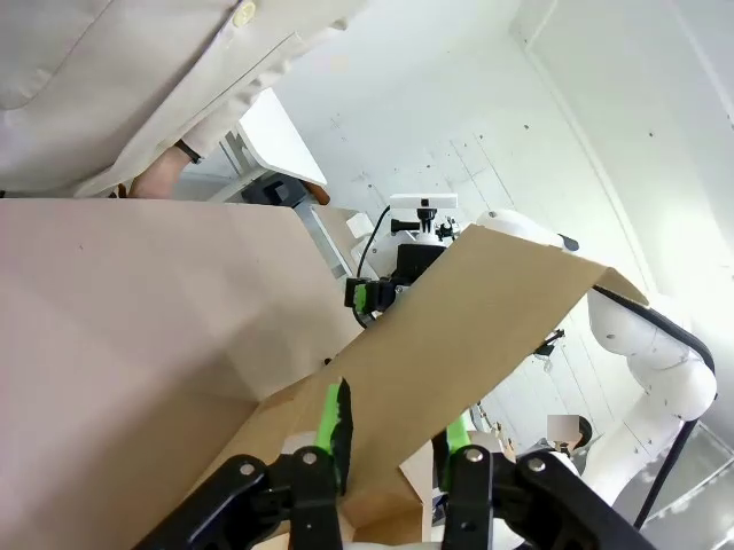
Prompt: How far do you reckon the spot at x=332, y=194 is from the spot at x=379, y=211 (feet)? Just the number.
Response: 1.3

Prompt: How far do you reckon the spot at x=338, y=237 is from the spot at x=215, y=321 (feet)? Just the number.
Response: 4.5

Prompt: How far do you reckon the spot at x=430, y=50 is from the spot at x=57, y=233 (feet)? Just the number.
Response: 9.7

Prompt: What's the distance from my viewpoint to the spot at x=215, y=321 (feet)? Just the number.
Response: 1.3

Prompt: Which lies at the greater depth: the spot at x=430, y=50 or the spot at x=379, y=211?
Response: spot at x=379, y=211

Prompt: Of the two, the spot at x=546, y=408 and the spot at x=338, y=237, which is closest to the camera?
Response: spot at x=338, y=237

